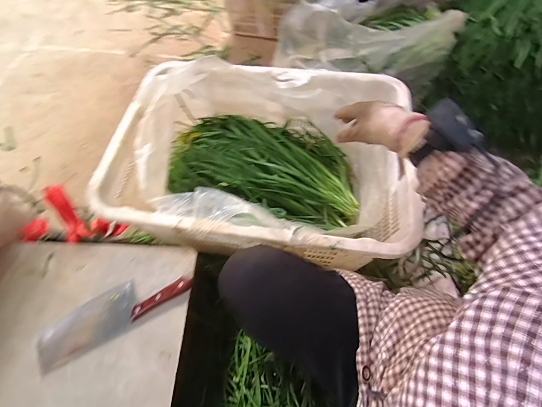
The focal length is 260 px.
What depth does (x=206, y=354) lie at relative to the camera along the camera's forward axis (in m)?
0.64

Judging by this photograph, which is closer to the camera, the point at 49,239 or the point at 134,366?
the point at 134,366

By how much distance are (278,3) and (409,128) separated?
3.790ft

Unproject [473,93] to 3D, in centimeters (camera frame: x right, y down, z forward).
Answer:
(69.5, -37.7, 90.8)

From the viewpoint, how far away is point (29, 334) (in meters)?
0.48

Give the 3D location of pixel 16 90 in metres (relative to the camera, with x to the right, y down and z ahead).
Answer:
(-1.218, -0.541, 1.264)

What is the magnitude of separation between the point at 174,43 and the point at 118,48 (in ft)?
0.96

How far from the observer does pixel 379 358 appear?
37.1 cm

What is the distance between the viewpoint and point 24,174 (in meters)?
1.02

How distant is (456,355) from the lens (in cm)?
20.9

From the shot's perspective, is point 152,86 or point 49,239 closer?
point 49,239

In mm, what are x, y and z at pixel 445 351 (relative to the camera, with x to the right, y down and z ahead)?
(143, 120, 216)

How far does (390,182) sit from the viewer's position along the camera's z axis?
628 mm

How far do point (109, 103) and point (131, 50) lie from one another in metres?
0.41

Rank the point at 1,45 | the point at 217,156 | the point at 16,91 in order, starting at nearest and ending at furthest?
1. the point at 217,156
2. the point at 16,91
3. the point at 1,45

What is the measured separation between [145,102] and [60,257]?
15.26 inches

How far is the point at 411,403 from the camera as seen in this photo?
0.22 m

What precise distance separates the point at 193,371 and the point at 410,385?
56.2 centimetres

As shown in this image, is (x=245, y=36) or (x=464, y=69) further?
(x=245, y=36)

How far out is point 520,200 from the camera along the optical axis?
0.32 meters

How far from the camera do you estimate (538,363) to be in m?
0.17

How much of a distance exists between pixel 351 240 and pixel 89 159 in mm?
1039

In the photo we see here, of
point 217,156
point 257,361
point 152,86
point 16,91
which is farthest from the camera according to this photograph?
point 16,91
